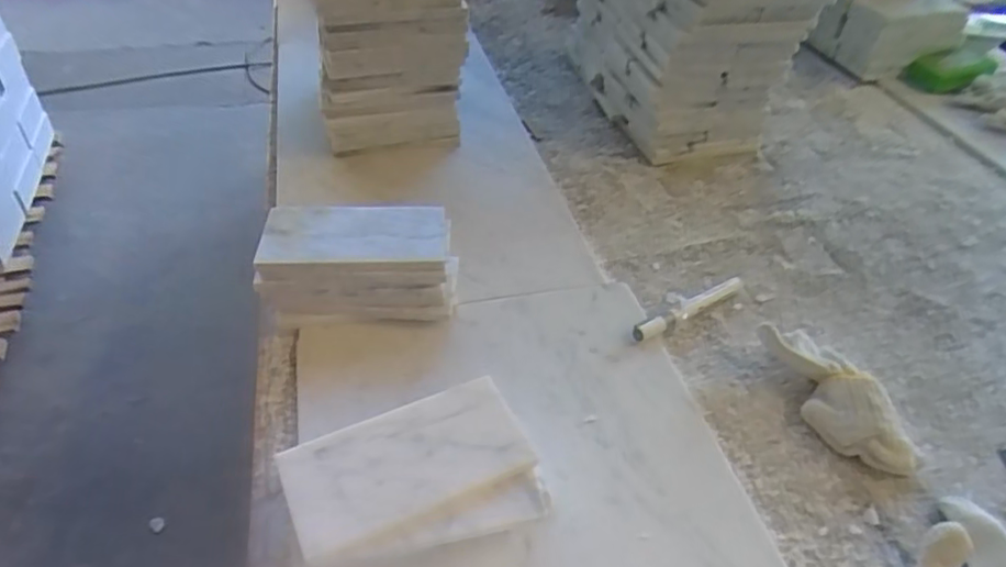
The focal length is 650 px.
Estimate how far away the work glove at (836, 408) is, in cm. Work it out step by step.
Edges: (763, 322), (913, 473)
Real size ≈ 16.7 cm
Size in the image = √((913 − 763)² + (473 − 322)²) = 213 px
Depth = focal length × real size / size in the image = 650 × 16.7 / 213 = 51.0 cm
